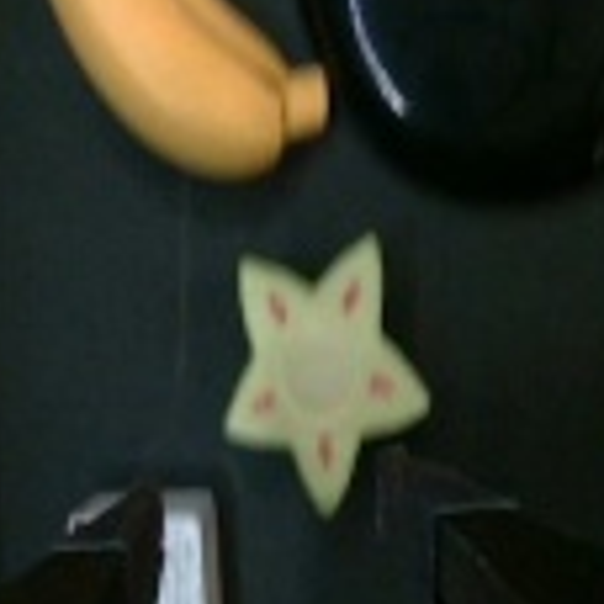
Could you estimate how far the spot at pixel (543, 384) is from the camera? about 228mm
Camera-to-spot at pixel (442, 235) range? about 229mm
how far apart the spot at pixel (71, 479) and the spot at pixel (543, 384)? about 137mm
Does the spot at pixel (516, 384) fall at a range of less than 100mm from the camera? nope
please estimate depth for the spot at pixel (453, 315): about 230mm
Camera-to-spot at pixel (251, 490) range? about 238mm
